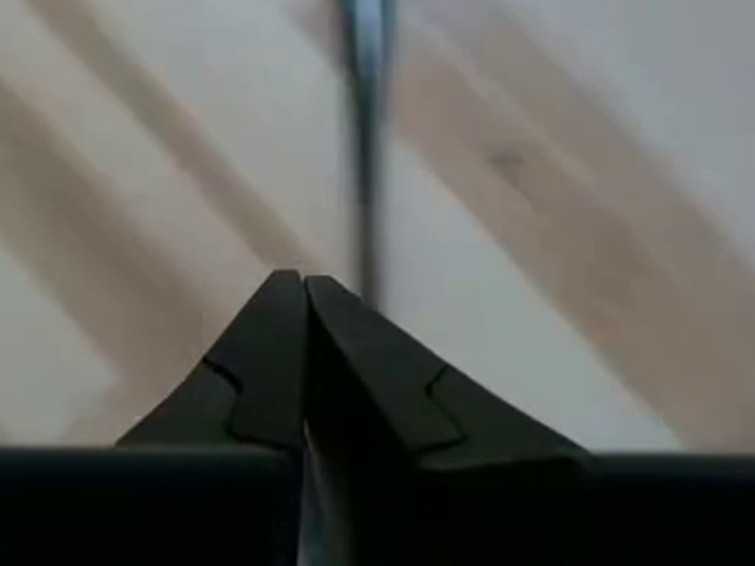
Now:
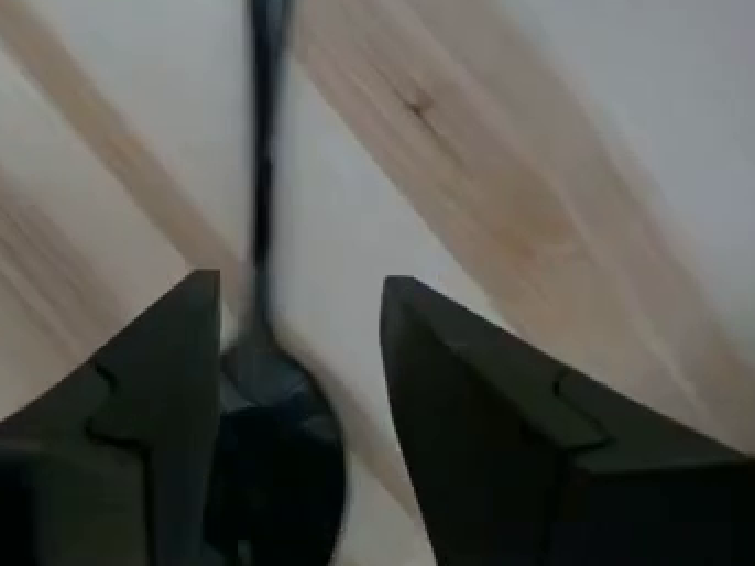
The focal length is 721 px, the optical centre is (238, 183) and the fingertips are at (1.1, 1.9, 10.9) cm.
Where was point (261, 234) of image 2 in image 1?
[369, 280]
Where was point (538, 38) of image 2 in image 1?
[604, 95]
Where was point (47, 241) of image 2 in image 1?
[181, 292]
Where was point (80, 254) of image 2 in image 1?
[209, 303]
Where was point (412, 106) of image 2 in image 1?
[495, 160]
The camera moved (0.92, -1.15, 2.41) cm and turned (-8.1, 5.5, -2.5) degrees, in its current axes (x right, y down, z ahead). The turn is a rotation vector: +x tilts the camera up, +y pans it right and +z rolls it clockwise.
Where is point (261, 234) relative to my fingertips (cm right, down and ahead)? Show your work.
In image 1: (369, 280)
Lens distortion: small
Without the rotation = (369, 280) rotated by (8.1, -5.5, 2.5) degrees = (296, 181)
Shift in y = 181 - 234 = -53 px
Pixels from centre = 181 - 183 = -2 px
Depth = (focal length × move down - pixels from centre × move ahead) / shift = (721 × (-1.15) - (-2) × 2.41) / (-53) = (-829.15 - (-4.82)) / (-53) = -824.33 / (-53) = 15.6 cm
Right of the camera = (x - centre x) × depth / focal length = (261 - 238) × 15.6 / 721 = 0.5 cm
Down from the camera = (y - centre y) × depth / focal length = (234 - 183) × 15.6 / 721 = 1.1 cm
From the fingertips = (right, down, depth) - fingertips = (0.5, 1.1, 15.6) - (1.1, 1.9, 10.9) = (-0.6, -0.8, 4.7) cm
Would the fingertips close on that exact spot? no
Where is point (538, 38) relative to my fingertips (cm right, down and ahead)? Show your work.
In image 1: (604, 95)
Lens distortion: small
Without the rotation = (604, 95) rotated by (8.1, -5.5, 2.5) degrees = (534, 10)
Shift in y = 10 - 38 = -28 px
Pixels from centre = 10 - 183 = -173 px
Depth = (focal length × move down - pixels from centre × move ahead) / shift = (721 × (-1.15) - (-173) × 2.41) / (-28) = (-829.15 - (-416.93)) / (-28) = -412.22 / (-28) = 14.7 cm
Right of the camera = (x - centre x) × depth / focal length = (538 - 238) × 14.7 / 721 = 6.1 cm
Down from the camera = (y - centre y) × depth / focal length = (38 - 183) × 14.7 / 721 = -3.0 cm
From the fingertips = (right, down, depth) - fingertips = (6.1, -3.0, 14.7) - (1.1, 1.9, 10.9) = (5.0, -4.9, 3.8) cm
Would the fingertips close on that exact spot? no
